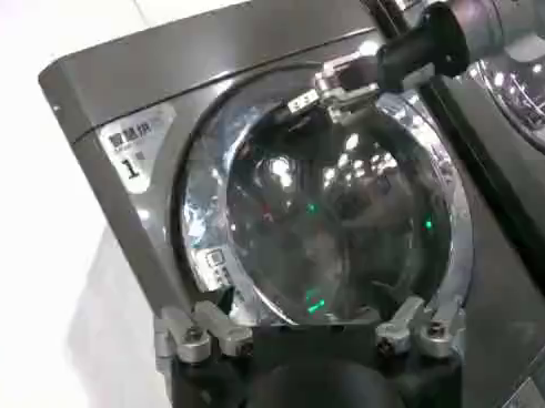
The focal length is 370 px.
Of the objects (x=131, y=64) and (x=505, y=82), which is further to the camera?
(x=505, y=82)

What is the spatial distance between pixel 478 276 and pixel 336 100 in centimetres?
53.9

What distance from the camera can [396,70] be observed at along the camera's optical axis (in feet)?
1.112

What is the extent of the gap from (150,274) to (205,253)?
90 mm

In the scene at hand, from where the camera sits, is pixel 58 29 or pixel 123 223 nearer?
pixel 123 223

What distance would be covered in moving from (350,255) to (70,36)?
1535 millimetres

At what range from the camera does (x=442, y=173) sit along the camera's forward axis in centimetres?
68.7

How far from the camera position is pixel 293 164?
689 millimetres

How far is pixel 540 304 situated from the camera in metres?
0.699

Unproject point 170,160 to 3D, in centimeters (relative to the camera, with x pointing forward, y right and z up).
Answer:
(60.4, -16.5, 7.1)

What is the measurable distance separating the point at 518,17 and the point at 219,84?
0.474 m

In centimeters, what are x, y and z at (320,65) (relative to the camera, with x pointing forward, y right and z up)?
(72.0, 9.5, 27.2)

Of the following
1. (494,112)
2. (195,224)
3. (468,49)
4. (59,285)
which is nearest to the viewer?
(468,49)

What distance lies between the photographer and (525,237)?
762mm

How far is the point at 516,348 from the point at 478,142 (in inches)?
17.24

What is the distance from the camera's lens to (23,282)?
1.237 m

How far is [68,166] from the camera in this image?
1.389 metres

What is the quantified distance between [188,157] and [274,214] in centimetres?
17.9

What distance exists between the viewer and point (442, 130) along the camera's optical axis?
83.7 centimetres

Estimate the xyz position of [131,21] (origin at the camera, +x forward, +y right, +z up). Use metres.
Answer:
(1.652, -0.621, 0.807)

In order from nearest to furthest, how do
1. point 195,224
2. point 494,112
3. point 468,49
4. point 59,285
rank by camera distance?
1. point 468,49
2. point 195,224
3. point 494,112
4. point 59,285

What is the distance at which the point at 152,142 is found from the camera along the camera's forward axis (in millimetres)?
605
